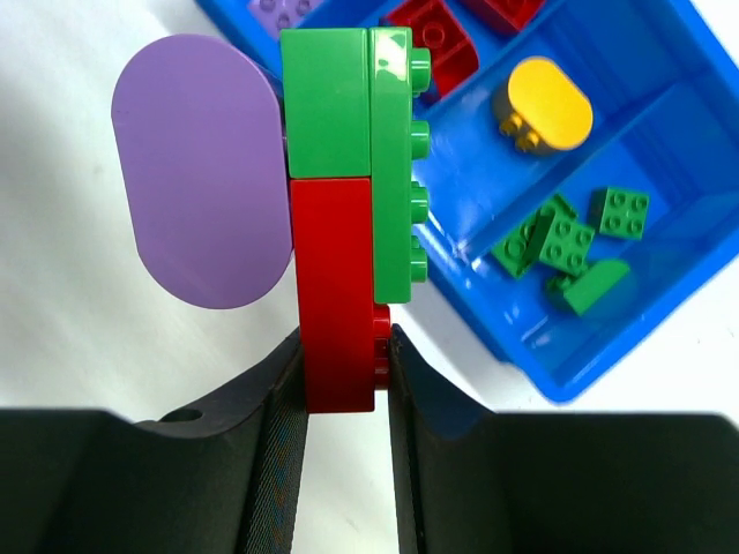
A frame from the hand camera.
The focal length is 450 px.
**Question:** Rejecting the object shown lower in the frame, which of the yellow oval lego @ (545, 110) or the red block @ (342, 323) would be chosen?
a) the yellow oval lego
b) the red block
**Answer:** a

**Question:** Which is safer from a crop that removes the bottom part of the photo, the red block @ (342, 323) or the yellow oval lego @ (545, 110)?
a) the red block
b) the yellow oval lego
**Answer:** b

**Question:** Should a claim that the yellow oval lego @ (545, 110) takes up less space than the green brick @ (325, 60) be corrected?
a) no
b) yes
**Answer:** b

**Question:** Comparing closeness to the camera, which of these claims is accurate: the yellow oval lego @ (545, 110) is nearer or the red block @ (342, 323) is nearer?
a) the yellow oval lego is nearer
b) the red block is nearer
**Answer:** b

